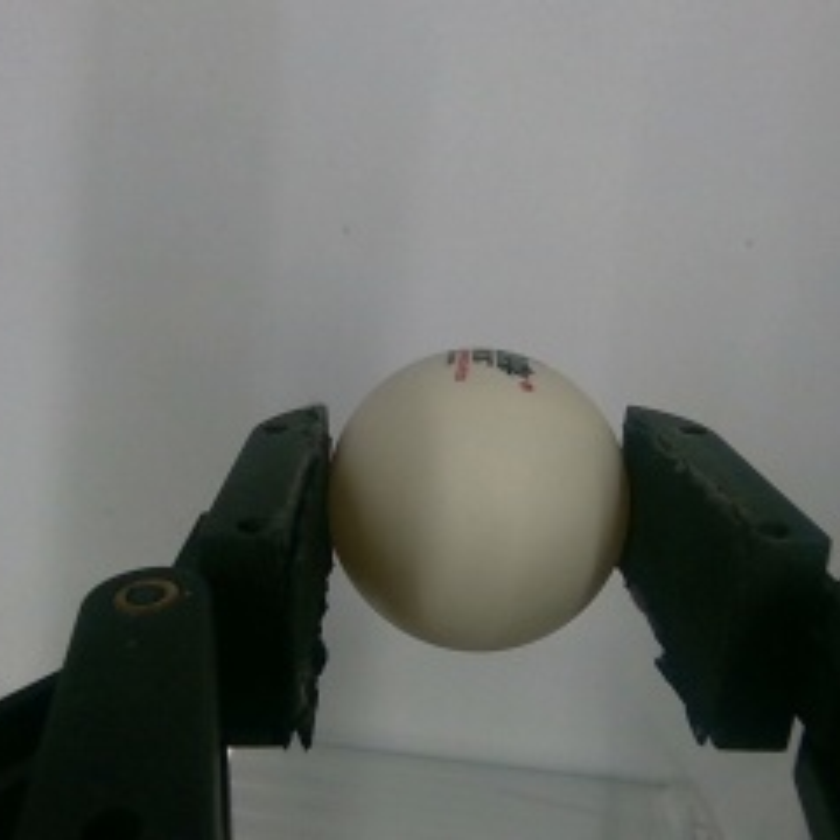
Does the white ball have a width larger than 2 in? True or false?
false
